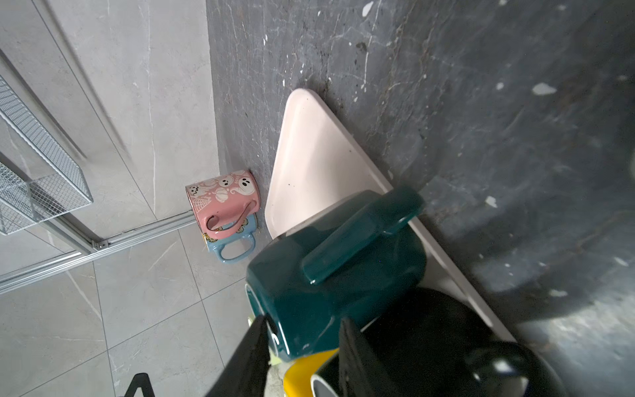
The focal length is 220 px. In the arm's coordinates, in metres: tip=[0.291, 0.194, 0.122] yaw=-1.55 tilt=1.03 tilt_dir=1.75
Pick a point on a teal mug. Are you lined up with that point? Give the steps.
Teal mug: at (342, 265)
Going straight down, the gripper lands at: (445, 228)
Offset right in the picture ≈ -0.018 m
Offset up in the picture ≈ -0.010 m
Picture right, in the arm's axes = (cos(yaw), sin(yaw)) = (cos(-1.55), sin(-1.55)) = (0.021, -1.000)
Picture up, in the arm's axes = (-sin(yaw), cos(yaw)) = (1.000, 0.021)
Move = offset right × picture right + offset up × picture up = -0.018 × (0.021, -1.000) + (-0.010) × (1.000, 0.021) = (-0.010, 0.018) m
Target = tip + move = (0.291, 0.194) + (-0.010, 0.018) = (0.281, 0.212) m
Length of the move = √((-0.010)² + 0.018²) = 0.021 m
Lined up (within 0.02 m)? 0.021 ≥ 0.02, so no
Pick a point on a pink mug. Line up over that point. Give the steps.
Pink mug: at (223, 197)
Going straight down, the gripper lands at: (445, 228)
Offset right in the picture ≈ -0.310 m
Offset up in the picture ≈ -0.131 m (measured parallel to the ground, though from here the point appears above the landing spot)
Picture right, in the arm's axes = (cos(yaw), sin(yaw)) = (cos(-1.55), sin(-1.55)) = (0.021, -1.000)
Picture up, in the arm's axes = (-sin(yaw), cos(yaw)) = (1.000, 0.021)
Move = offset right × picture right + offset up × picture up = -0.310 × (0.021, -1.000) + (-0.131) × (1.000, 0.021) = (-0.138, 0.307) m
Target = tip + move = (0.291, 0.194) + (-0.138, 0.307) = (0.153, 0.501) m
Length of the move = √((-0.138)² + 0.307²) = 0.337 m
Lined up before the move (within 0.02 m)? 0.337 ≥ 0.02, so no
